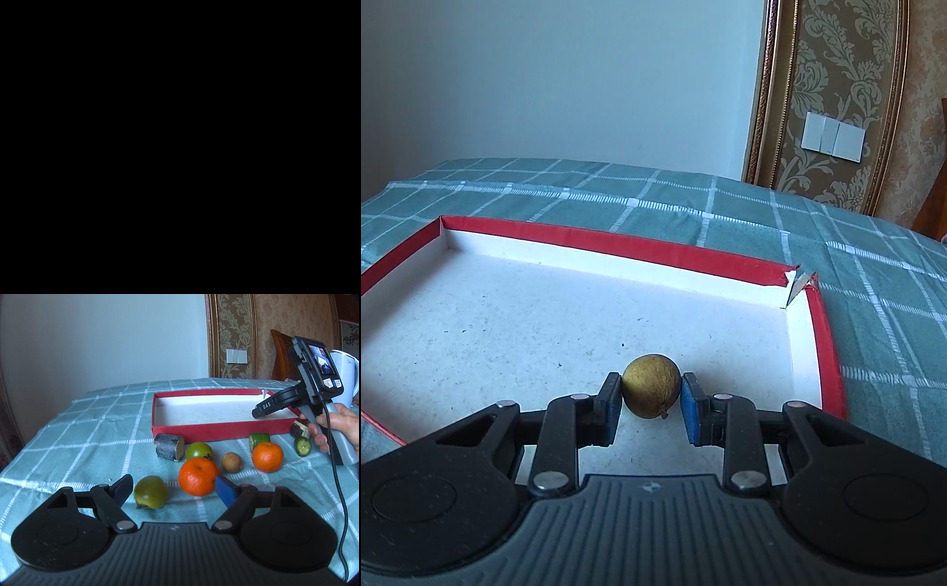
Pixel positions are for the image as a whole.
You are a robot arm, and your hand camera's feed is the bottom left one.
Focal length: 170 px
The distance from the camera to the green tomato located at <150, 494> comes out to 0.141 m.
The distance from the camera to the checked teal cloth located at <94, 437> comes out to 0.300 m.
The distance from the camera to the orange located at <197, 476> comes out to 0.162 m.
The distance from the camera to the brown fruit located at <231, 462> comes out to 0.192 m.
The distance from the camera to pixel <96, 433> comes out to 0.316 m.
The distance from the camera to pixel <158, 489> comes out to 0.146 m.
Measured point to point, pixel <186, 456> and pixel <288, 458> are 0.162 m apart.
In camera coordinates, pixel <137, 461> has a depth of 0.235 m.
